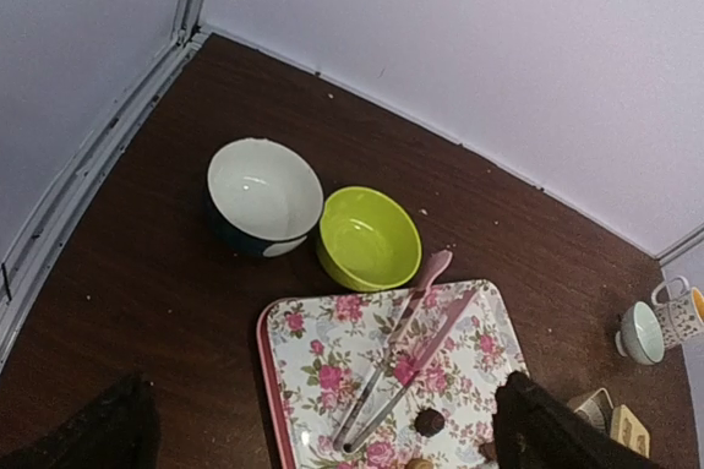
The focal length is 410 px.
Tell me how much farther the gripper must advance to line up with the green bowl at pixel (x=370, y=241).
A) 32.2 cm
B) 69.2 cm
A
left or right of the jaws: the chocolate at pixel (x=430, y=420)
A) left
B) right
B
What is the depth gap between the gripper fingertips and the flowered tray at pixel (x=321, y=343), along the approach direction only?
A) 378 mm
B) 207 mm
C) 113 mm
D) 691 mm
B
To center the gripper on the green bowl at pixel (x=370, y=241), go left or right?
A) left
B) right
B
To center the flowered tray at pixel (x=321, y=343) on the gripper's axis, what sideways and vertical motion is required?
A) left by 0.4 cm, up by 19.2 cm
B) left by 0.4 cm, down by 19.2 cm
B
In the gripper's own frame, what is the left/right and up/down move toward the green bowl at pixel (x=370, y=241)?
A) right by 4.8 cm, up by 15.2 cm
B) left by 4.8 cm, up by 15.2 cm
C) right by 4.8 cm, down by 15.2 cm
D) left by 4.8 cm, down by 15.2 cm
C
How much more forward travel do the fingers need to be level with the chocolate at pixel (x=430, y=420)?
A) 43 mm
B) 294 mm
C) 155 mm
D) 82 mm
C
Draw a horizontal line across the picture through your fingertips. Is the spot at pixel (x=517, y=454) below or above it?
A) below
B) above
A
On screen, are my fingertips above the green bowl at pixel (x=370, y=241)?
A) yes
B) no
B
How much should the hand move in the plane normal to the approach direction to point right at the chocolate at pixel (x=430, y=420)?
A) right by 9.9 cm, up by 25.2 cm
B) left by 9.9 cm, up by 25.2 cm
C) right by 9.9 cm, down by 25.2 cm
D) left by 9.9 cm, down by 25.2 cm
C
